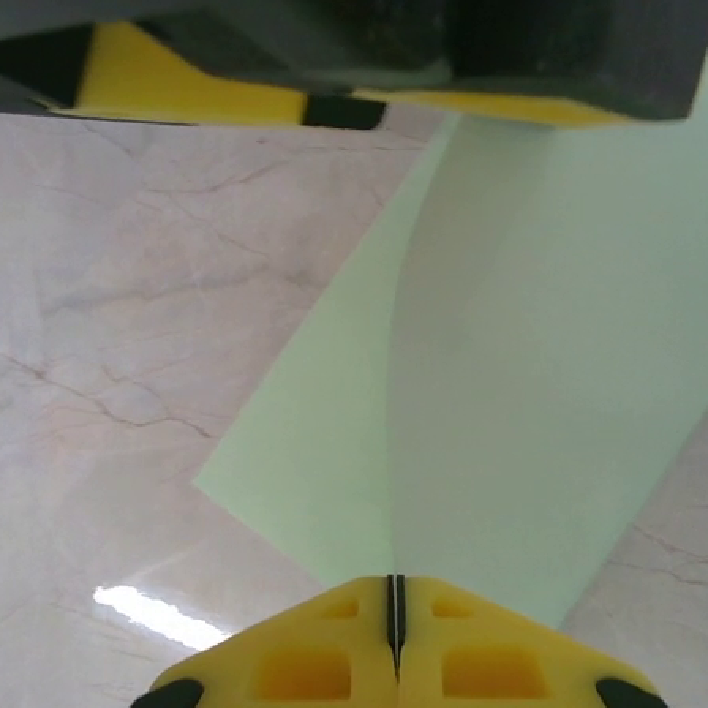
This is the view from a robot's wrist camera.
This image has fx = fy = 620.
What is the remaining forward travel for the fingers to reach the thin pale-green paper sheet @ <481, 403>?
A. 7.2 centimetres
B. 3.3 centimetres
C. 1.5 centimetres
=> A
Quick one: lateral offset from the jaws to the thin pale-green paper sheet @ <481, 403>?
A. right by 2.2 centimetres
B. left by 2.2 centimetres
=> A
